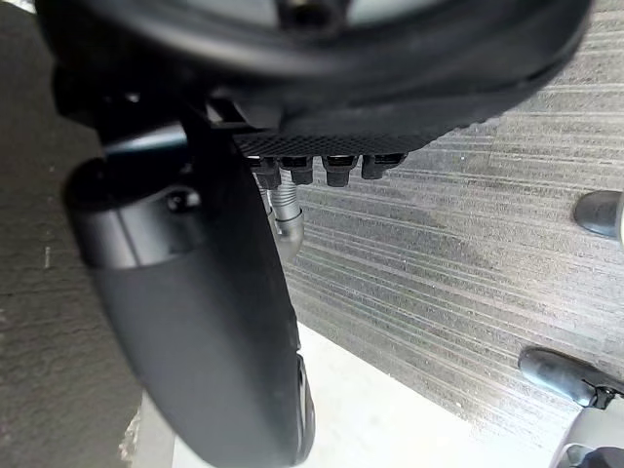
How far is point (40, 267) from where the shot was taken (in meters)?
0.10

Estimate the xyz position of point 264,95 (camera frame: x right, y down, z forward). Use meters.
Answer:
(-0.009, -0.024, 0.050)

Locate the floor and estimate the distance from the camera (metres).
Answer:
(439, 274), 0.660 metres

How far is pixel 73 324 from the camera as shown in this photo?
0.390ft

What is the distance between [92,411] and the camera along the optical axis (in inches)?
5.21

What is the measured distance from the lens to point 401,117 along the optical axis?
5.8 centimetres

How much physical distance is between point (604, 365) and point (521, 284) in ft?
0.58

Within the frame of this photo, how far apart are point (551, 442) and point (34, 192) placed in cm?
79.7

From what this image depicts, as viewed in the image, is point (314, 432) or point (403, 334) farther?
point (403, 334)

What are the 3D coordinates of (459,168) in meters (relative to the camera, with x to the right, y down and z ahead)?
(0.305, -0.149, 0.627)

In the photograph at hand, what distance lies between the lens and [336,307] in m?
0.83

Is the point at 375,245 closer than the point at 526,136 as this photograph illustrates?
No

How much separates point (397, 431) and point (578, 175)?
67.8 cm

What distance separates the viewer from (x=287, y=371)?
0.210ft

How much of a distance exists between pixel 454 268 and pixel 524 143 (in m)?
0.28

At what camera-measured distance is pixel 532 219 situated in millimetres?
550

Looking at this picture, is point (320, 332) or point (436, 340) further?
point (320, 332)

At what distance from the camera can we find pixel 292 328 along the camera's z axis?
69mm
